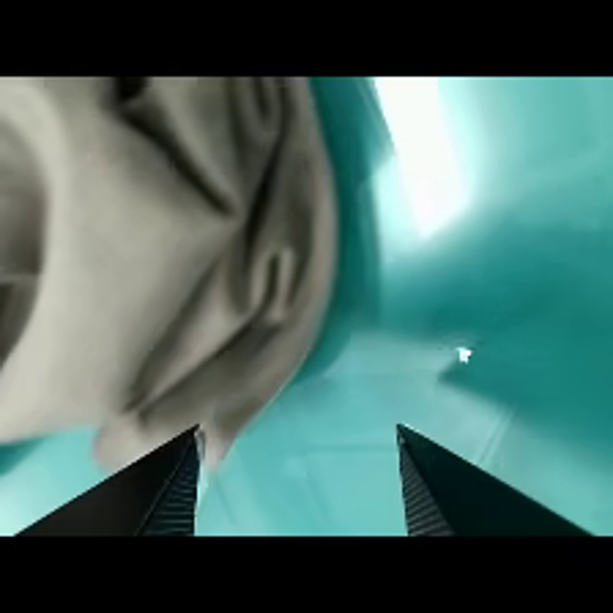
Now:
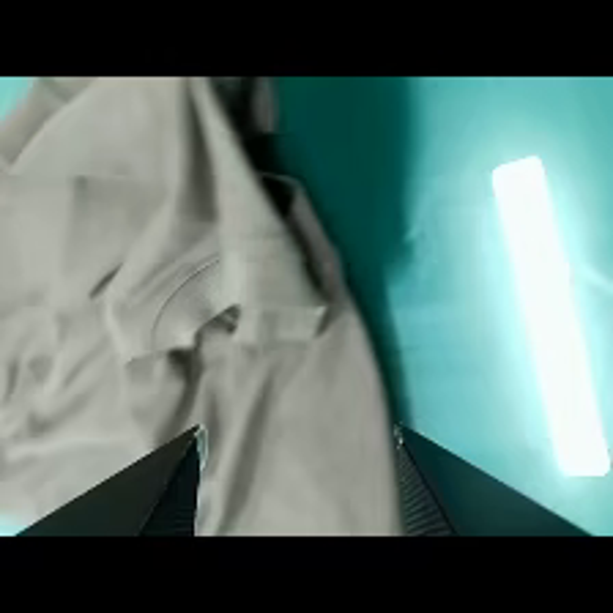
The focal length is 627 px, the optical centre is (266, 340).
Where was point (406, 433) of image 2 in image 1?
on the gripper
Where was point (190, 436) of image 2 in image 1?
on the gripper
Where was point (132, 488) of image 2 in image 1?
on the gripper
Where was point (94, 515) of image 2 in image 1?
on the gripper
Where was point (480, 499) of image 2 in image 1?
on the gripper
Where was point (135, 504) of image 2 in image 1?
on the gripper
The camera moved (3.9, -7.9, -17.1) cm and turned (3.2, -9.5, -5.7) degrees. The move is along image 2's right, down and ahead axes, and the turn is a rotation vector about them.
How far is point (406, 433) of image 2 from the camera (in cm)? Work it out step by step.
Match in image 1: it moves with the camera, so can't triangulate
Depth by eye: about 18.6 cm
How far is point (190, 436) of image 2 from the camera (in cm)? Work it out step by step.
Match in image 1: it moves with the camera, so can't triangulate
Depth by eye: about 18.6 cm
